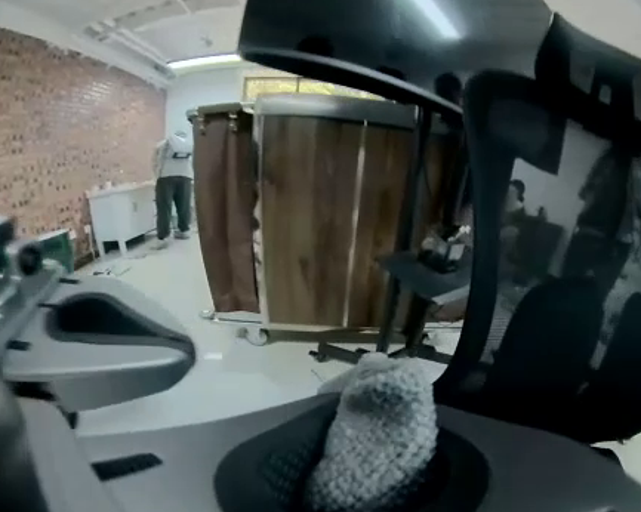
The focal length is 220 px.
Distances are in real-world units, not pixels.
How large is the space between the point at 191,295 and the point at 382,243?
1.268 meters

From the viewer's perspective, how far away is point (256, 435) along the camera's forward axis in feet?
0.193

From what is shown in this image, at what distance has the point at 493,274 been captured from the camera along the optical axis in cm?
20.6

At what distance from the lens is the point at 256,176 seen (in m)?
0.797

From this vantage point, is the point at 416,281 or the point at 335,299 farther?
the point at 335,299

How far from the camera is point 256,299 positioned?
0.965 meters

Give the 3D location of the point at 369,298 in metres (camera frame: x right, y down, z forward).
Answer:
(0.196, 0.170, 0.875)

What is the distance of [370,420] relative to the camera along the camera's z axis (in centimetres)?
6.8

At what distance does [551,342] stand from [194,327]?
1391 mm

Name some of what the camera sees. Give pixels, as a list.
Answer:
- brick wall (24, 130)

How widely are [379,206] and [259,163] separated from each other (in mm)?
453

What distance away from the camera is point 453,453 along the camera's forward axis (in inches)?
1.84

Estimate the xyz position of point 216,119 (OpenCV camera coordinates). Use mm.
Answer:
(-392, -507, 762)

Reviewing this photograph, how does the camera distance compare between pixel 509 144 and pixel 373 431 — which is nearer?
pixel 373 431

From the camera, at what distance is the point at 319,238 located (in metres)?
0.841

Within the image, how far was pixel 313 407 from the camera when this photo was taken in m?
0.080

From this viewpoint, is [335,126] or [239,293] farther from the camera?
[239,293]

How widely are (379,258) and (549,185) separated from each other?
0.434m
